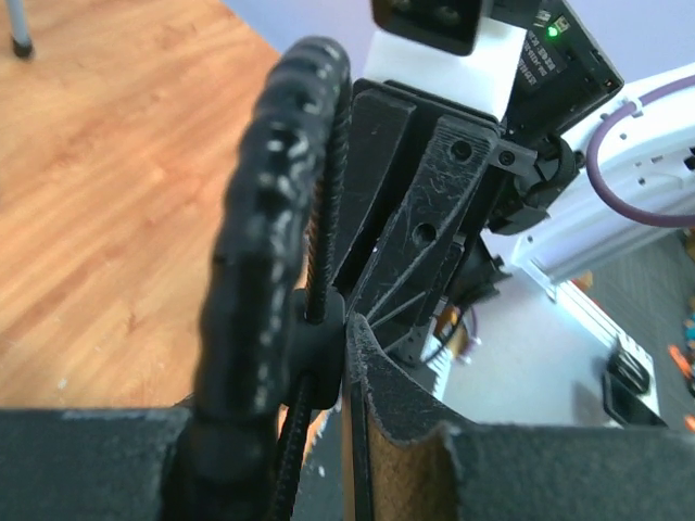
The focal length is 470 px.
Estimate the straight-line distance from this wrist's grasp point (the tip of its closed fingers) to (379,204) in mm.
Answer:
56

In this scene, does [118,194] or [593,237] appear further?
[593,237]

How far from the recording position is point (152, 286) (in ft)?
1.430

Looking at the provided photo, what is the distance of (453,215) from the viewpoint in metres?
0.174

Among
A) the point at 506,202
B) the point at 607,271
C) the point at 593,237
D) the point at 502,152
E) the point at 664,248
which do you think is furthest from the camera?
the point at 664,248

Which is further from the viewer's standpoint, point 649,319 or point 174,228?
point 649,319

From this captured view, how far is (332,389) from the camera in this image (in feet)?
0.390

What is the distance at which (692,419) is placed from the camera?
280.8 centimetres

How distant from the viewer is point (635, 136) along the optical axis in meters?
0.329

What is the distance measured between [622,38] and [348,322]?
2.257ft

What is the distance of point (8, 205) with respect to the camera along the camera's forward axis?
1.290ft

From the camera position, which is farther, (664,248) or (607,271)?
(664,248)

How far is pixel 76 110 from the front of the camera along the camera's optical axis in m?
0.481

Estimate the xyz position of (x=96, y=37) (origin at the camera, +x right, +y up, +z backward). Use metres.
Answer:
(-0.302, 0.268, -0.544)

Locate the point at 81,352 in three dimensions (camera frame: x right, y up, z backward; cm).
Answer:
(-22.0, -7.6, -37.3)

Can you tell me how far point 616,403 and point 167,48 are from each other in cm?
84.5

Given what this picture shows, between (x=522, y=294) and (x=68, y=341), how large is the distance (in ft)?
2.251

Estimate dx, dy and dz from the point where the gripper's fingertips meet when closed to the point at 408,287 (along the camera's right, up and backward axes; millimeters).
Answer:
(34, 8, -39)

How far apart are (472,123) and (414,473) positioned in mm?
153

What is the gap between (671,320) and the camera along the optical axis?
336.3 centimetres

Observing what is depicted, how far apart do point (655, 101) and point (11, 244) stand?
0.511 m

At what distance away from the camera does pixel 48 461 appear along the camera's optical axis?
31 mm

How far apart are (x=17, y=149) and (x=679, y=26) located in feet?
2.515

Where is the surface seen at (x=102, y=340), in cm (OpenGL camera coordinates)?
(-20.9, -6.8, -38.6)

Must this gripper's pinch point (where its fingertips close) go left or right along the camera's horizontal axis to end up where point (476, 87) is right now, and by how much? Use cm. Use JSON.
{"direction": "right", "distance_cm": 5.9}

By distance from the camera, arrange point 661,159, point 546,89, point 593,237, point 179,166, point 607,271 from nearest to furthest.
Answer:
point 546,89, point 661,159, point 179,166, point 593,237, point 607,271

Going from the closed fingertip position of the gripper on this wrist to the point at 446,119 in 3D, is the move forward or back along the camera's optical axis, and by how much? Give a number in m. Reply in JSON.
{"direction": "forward", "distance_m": 0.020}
